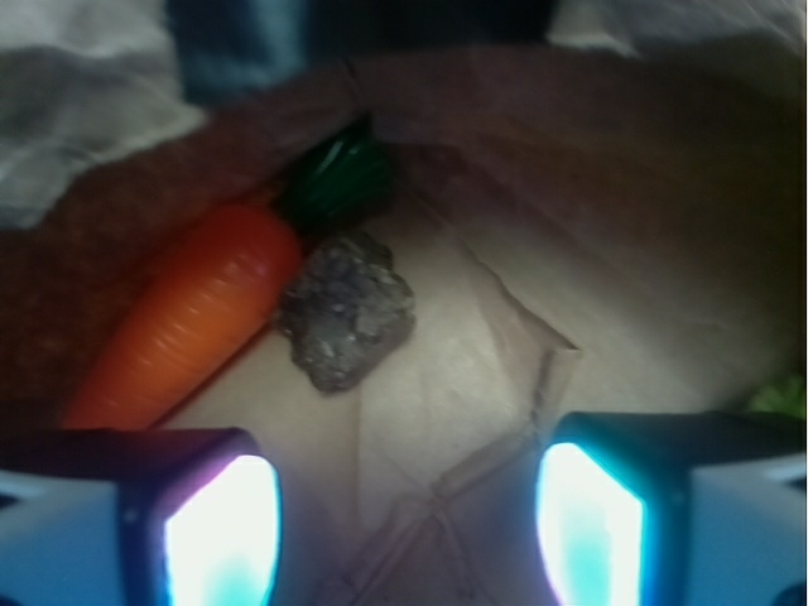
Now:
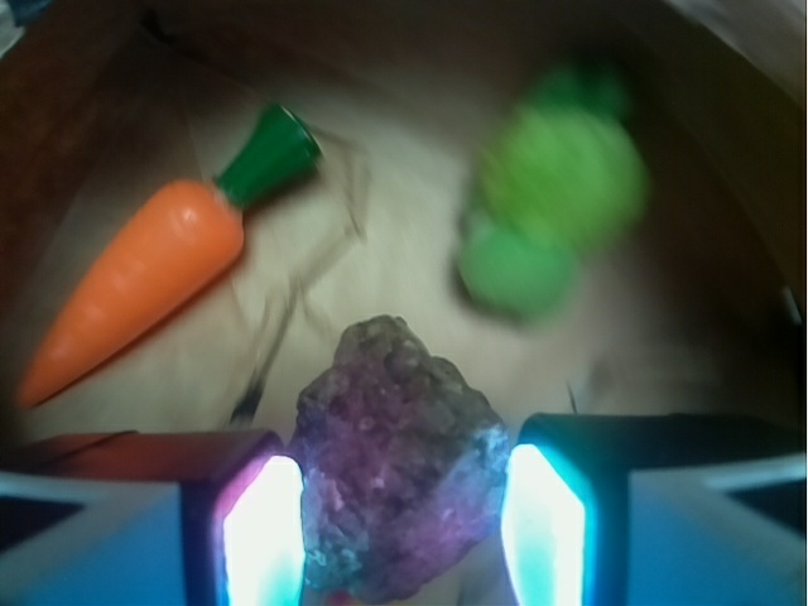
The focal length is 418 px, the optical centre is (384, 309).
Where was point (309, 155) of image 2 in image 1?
moved
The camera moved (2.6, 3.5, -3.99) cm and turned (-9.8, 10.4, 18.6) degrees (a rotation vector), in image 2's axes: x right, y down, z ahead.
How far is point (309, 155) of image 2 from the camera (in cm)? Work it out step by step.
Match in image 1: it moved, so can't triangulate
Depth ~ 14.3 cm
